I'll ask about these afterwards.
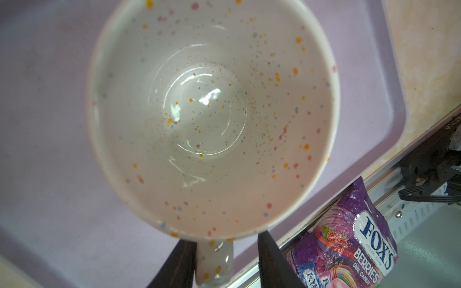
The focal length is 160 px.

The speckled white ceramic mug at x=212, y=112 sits 87 millimetres from the gripper's fingertips.
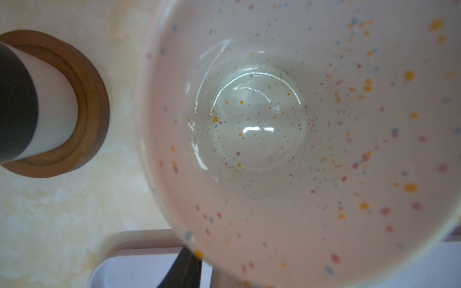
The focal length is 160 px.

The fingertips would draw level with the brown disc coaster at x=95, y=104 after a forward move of 68 millimetres.
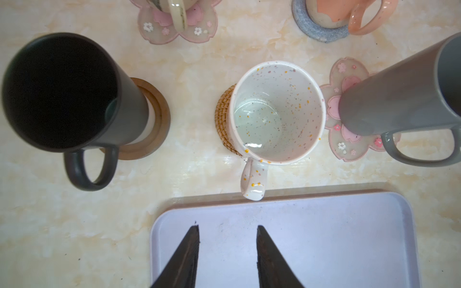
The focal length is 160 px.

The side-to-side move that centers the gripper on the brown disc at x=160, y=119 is 93 millimetres to the left.
